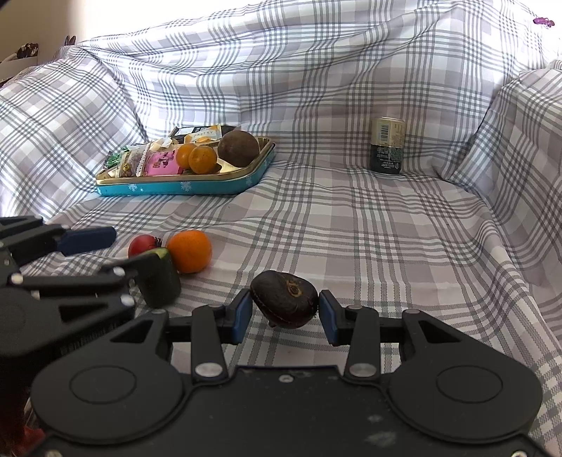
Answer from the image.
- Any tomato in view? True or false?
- true
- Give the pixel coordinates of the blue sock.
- can't see any blue sock
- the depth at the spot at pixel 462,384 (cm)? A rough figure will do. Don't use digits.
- four centimetres
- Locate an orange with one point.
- 189,251
